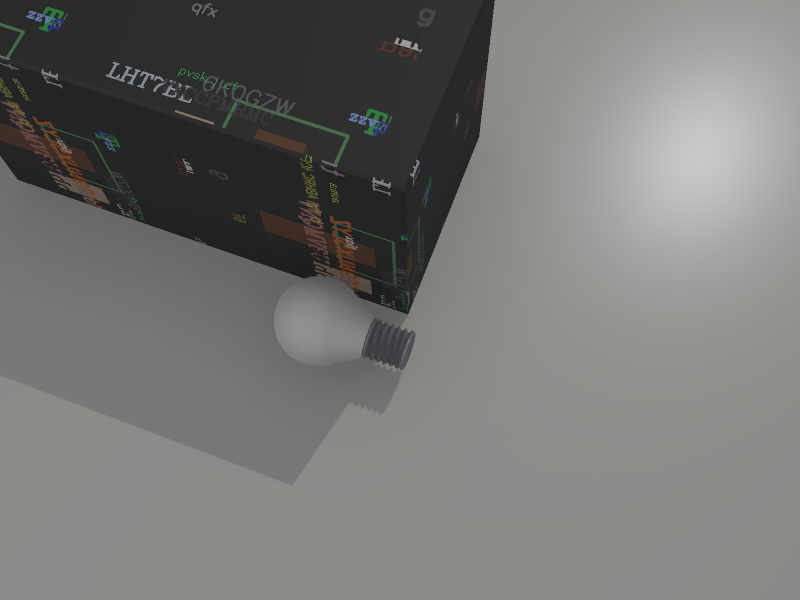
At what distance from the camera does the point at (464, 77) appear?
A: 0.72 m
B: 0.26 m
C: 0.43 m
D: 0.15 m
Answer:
B
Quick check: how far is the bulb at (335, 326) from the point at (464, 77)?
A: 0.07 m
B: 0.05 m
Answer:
A
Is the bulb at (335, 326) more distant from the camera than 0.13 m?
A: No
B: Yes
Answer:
B
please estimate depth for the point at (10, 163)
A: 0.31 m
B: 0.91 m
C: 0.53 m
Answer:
A
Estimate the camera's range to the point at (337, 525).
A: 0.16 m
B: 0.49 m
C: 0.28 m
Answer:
C
